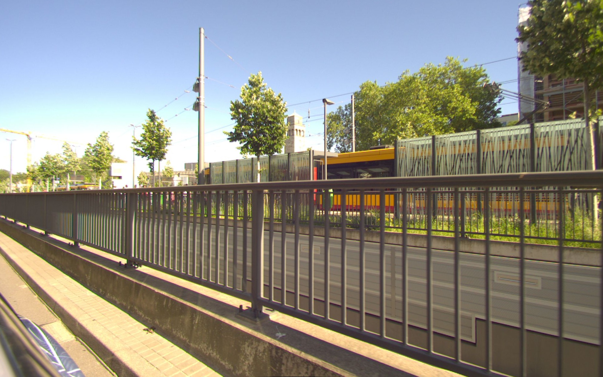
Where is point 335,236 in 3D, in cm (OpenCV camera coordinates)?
(109, 134, 876)

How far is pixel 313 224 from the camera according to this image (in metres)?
10.0

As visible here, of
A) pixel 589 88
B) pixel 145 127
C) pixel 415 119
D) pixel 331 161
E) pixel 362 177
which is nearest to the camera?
pixel 362 177

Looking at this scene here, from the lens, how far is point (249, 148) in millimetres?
13121

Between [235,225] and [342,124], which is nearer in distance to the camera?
[235,225]

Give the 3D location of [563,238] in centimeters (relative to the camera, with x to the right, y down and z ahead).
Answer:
(479, 89, 563)

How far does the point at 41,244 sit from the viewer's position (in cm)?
663

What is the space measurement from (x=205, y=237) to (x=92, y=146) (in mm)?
19512

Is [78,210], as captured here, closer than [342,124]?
Yes

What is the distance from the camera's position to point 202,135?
16374 mm

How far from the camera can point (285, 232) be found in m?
9.82

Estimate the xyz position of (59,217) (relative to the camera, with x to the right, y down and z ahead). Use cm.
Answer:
(-477, 59, 630)

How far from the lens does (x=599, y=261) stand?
17.0 feet

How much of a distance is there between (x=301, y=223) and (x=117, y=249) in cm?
1469

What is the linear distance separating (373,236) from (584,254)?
390 cm

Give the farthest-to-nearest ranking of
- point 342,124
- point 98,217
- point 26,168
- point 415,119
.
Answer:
1. point 342,124
2. point 26,168
3. point 415,119
4. point 98,217

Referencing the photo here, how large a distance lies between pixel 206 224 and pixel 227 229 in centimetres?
156

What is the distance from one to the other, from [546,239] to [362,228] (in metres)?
4.00

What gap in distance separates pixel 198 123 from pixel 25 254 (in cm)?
1041

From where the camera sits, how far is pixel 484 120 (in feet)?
155

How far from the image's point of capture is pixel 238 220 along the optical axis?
1212 centimetres

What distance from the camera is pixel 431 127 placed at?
35.3 meters

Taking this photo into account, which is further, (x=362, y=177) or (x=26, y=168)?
(x=26, y=168)
